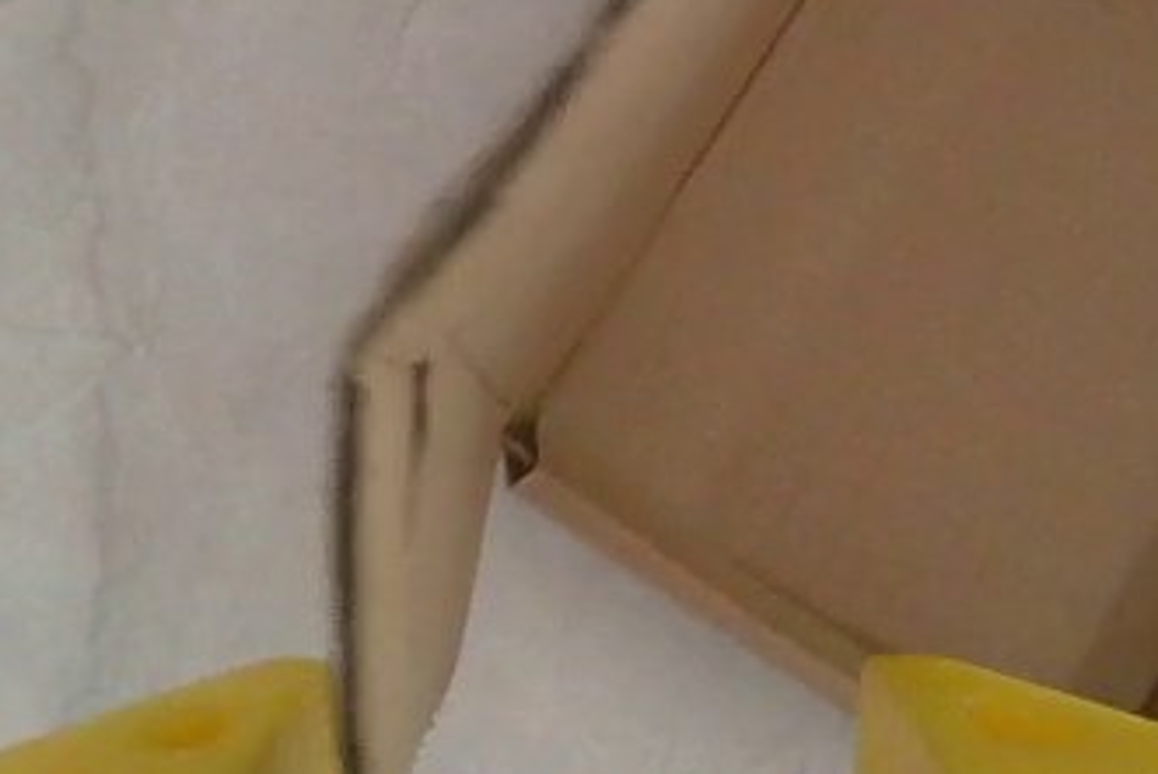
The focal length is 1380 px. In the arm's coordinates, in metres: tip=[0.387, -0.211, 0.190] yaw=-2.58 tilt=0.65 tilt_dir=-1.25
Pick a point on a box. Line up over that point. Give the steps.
Box: at (1009, 260)
Spot straight below the gripper: (436, 558)
Offset right in the image ≈ 0.118 m
Offset up in the image ≈ 0.057 m
Image right, in the arm's axes = (cos(yaw), sin(yaw)) = (cos(-2.58), sin(-2.58)) = (-0.846, -0.533)
Image up, in the arm's axes = (-sin(yaw), cos(yaw)) = (0.533, -0.846)
Move = offset right × image right + offset up × image up = 0.118 × (-0.846, -0.533) + 0.057 × (0.533, -0.846) = (-0.069, -0.111) m
Target = tip + move = (0.387, -0.211) + (-0.069, -0.111) = (0.318, -0.322) m
Distance to move = √((-0.069)² + (-0.111)²) = 0.131 m
Lined up to begin with (within 0.02 m)? 0.131 ≥ 0.02, so no
